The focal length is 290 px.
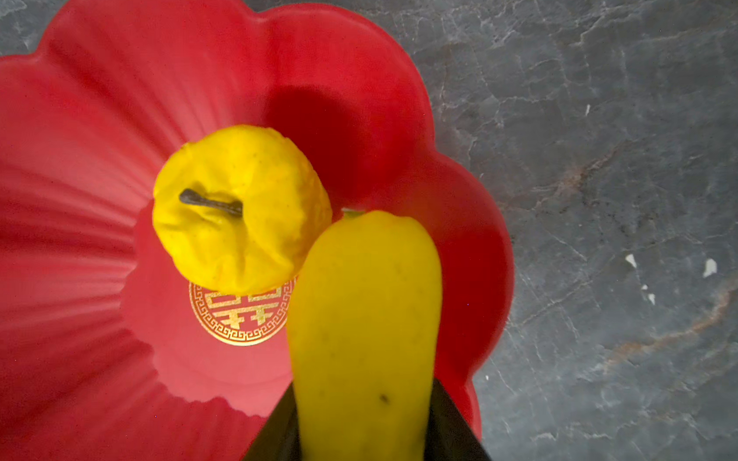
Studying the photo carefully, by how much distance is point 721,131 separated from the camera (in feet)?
0.542

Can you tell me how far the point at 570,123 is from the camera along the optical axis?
16.5cm

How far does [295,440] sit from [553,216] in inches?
6.54

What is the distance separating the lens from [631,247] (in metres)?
0.169

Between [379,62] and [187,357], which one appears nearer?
[379,62]

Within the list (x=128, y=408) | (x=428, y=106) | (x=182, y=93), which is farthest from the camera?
(x=128, y=408)

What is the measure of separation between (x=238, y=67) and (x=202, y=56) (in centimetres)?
1.5

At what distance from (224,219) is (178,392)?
119 millimetres

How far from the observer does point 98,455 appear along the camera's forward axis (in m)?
0.151

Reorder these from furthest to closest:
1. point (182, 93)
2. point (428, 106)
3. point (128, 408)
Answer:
1. point (128, 408)
2. point (182, 93)
3. point (428, 106)

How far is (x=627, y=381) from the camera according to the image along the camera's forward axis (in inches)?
6.82

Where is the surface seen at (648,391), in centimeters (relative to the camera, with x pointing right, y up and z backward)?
(16.4, -8.8, -17.4)

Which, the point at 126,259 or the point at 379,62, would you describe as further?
the point at 126,259

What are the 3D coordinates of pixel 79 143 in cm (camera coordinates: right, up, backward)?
(-13.3, 3.8, -13.7)

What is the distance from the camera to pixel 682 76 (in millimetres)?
164

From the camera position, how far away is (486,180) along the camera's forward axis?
16.7 cm

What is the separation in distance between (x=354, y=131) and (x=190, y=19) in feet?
0.257

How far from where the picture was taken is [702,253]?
0.555 feet

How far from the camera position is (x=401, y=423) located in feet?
0.221

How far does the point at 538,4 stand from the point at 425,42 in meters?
0.068

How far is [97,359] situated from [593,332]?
0.271m

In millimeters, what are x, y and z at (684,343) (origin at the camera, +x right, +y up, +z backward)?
(186, -62, -172)
